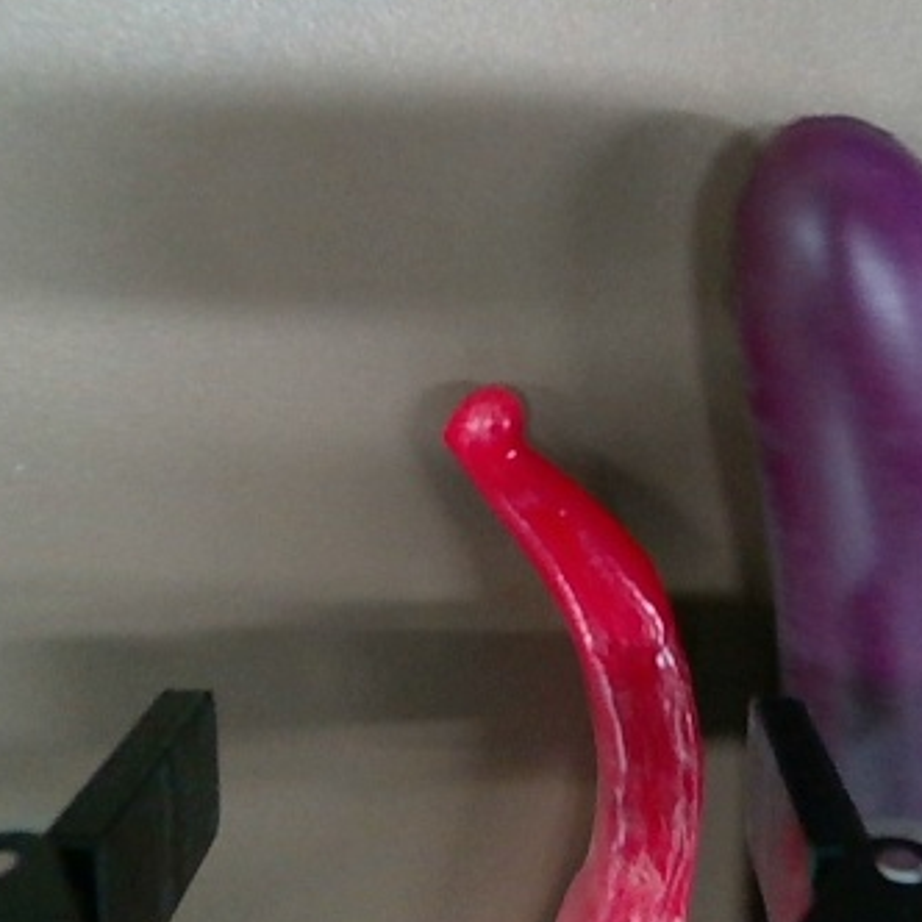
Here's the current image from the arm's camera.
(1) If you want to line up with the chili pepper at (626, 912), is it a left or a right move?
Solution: Right
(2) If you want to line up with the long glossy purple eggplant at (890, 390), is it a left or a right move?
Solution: Right
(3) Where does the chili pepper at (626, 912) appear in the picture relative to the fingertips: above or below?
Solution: Below
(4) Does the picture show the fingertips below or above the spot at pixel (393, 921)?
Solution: Above
